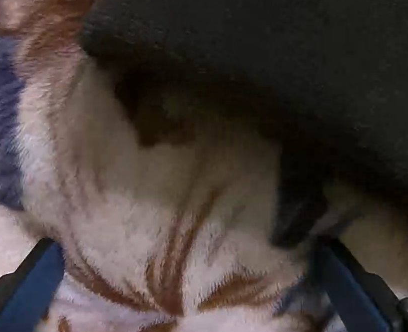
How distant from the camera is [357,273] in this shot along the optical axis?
0.284ft

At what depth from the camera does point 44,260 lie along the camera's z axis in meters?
0.092

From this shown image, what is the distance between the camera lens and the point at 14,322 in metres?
0.067

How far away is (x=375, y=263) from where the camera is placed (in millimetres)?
115

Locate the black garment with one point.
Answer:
[337,10]

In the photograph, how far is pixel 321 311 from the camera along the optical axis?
4.33 inches
